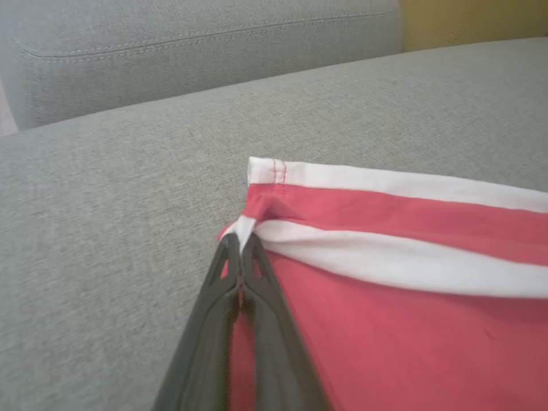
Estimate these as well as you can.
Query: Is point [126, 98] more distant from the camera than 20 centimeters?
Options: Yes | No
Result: Yes
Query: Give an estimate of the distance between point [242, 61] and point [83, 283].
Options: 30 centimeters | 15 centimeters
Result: 30 centimeters
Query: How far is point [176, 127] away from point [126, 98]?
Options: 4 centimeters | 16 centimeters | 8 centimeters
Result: 16 centimeters
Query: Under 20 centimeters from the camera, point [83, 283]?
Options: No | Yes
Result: Yes
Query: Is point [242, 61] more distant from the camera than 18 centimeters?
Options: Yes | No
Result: Yes
